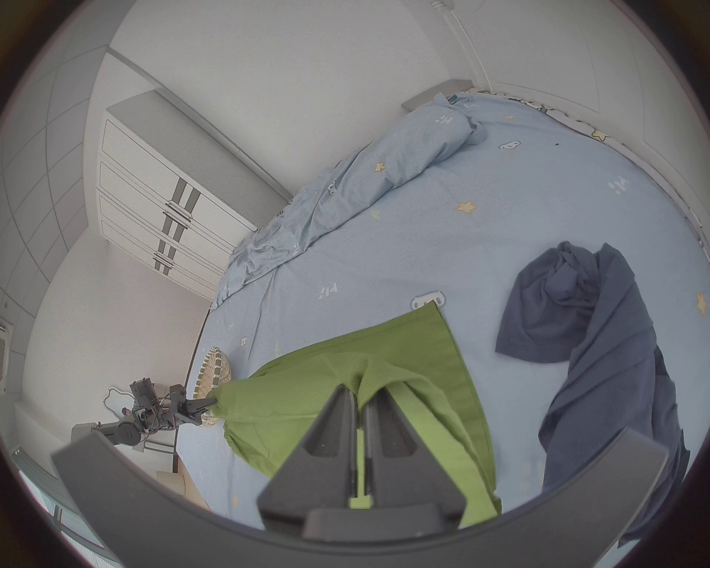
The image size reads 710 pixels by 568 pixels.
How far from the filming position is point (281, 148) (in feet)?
3.992

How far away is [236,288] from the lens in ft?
2.922

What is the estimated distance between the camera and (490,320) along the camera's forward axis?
0.205m

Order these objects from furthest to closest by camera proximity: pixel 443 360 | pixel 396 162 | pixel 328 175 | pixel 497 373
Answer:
pixel 328 175 → pixel 396 162 → pixel 443 360 → pixel 497 373

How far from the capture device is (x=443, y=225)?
0.320m

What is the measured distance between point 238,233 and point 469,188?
1.475 metres

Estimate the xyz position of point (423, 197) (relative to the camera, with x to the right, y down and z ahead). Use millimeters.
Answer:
(154, -192, 390)

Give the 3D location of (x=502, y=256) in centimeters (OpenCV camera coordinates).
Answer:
(20.8, -3.9, 22.8)

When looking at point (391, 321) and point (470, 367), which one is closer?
point (470, 367)

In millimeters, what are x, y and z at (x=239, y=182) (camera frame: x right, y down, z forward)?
(-862, -762, 1207)

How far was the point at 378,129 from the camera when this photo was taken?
111.0 centimetres

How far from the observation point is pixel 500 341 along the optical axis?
181 millimetres

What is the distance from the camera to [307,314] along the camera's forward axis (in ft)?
1.435

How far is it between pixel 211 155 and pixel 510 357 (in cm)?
180.6

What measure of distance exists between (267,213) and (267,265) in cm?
83.6

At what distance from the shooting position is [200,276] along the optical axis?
1716 millimetres

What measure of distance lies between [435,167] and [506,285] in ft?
1.192

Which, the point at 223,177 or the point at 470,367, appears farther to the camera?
the point at 223,177

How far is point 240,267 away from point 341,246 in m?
0.631

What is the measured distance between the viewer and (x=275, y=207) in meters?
1.444

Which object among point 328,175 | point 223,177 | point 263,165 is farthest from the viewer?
point 263,165

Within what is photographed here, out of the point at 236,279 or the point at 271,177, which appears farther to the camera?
the point at 271,177

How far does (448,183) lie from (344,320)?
36.3 cm
